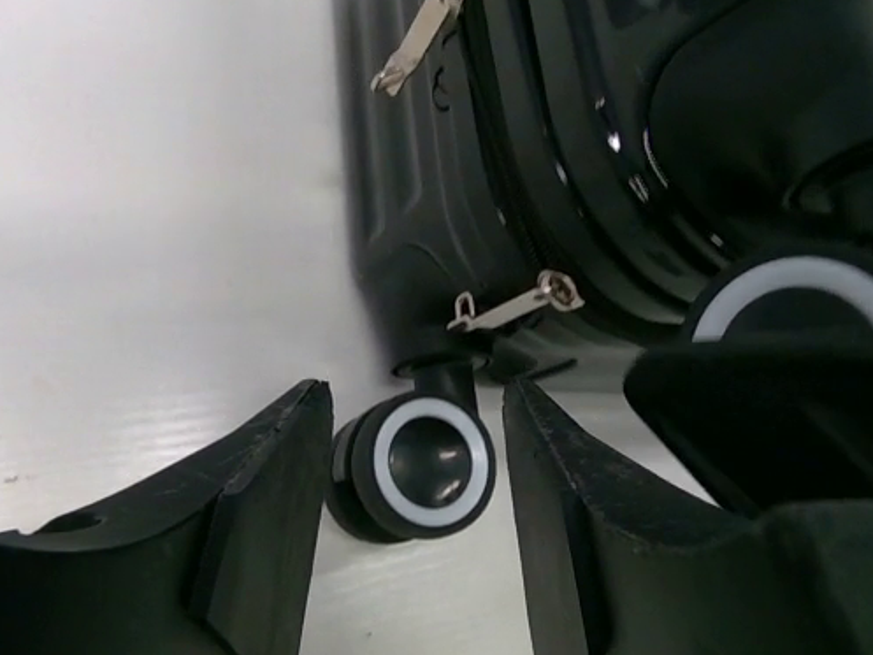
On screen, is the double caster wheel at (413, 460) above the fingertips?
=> No
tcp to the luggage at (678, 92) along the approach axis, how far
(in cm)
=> Roughly 7.1 cm
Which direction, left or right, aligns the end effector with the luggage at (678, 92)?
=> Right
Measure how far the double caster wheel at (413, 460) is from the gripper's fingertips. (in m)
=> Roughly 0.102 m
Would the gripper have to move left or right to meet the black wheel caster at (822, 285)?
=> Right
